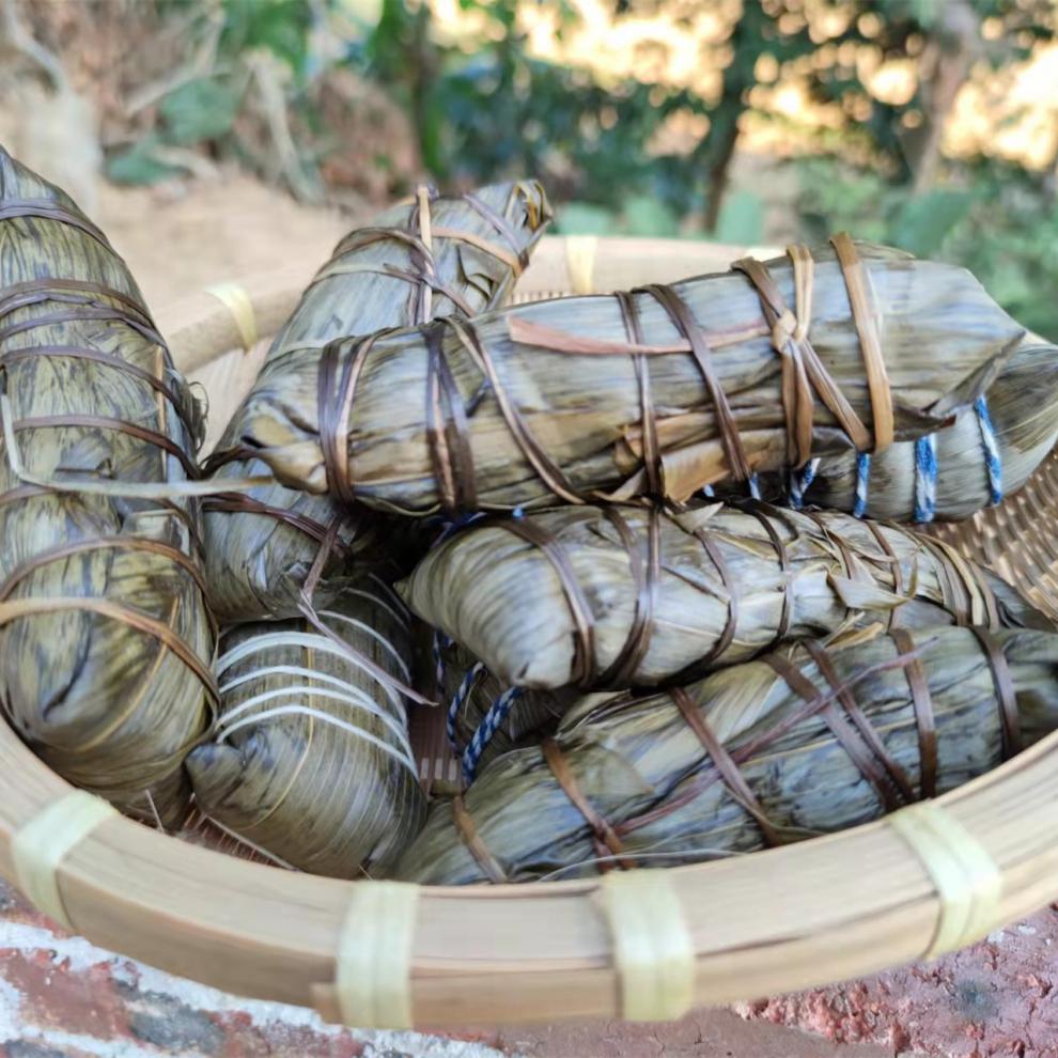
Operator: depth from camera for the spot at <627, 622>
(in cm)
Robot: approx. 31.0 centimeters
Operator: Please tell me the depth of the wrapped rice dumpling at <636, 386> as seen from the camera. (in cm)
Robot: approx. 31.1 centimeters
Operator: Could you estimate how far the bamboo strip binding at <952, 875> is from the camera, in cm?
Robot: approx. 26.3 centimeters
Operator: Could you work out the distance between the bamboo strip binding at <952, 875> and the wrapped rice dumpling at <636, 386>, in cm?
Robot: approx. 11.4 centimeters
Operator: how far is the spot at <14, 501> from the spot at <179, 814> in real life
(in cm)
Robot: approx. 7.7 centimeters
